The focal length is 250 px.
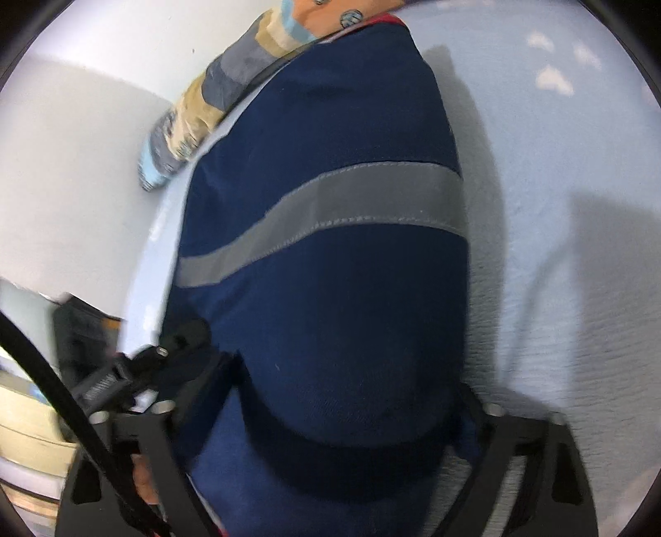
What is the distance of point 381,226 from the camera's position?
0.289 ft

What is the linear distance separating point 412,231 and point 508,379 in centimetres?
6.5

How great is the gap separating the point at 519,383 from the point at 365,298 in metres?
0.07

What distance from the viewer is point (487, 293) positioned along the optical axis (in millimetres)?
84

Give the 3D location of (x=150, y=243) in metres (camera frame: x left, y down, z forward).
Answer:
(0.588, -0.137, 0.700)

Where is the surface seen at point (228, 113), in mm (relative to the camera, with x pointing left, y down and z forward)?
(249, -434, 507)

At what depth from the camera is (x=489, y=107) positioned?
0.09 meters

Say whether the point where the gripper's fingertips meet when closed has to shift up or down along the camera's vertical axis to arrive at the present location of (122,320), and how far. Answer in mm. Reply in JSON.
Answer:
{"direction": "down", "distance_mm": 107}

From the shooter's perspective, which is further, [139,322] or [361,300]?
[139,322]

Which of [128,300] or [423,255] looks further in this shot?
[128,300]

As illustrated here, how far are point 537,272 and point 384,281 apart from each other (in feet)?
0.20

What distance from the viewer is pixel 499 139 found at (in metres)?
0.09

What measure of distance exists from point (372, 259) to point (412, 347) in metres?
0.03

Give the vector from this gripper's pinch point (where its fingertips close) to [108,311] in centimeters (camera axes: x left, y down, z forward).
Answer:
(85.0, 6.9, 59.4)

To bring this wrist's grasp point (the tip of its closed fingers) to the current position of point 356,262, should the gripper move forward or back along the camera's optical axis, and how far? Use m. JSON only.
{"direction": "back", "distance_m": 0.041}

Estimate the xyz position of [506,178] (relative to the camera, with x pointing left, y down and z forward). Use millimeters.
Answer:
(-79, -47, 85)

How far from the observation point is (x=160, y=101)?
84.1 cm

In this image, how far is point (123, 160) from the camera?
743 millimetres

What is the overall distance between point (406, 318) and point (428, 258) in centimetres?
2.2

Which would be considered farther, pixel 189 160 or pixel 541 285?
pixel 189 160

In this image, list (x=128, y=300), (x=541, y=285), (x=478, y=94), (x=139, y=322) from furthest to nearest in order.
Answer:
(x=128, y=300)
(x=139, y=322)
(x=478, y=94)
(x=541, y=285)

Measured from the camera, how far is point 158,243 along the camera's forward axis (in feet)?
1.88

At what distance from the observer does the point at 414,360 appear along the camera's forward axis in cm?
7.9

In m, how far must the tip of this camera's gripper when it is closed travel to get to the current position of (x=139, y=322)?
0.64

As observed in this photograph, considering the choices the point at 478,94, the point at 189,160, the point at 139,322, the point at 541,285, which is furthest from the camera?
the point at 189,160

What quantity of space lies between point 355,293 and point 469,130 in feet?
0.35

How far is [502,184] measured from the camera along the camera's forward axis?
0.282 ft
